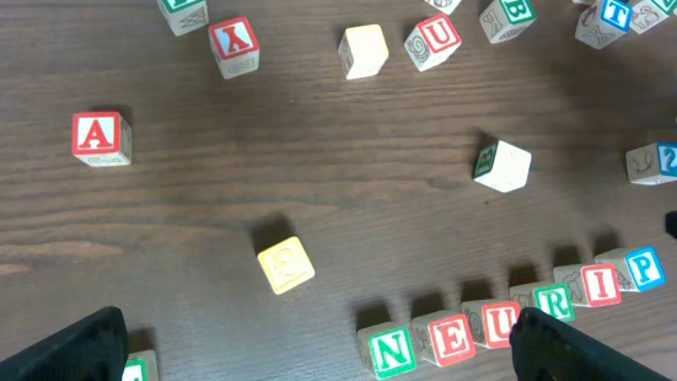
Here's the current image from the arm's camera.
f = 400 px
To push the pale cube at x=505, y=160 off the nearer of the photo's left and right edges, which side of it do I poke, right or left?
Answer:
left
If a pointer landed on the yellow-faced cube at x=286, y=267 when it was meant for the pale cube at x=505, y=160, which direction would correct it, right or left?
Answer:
right
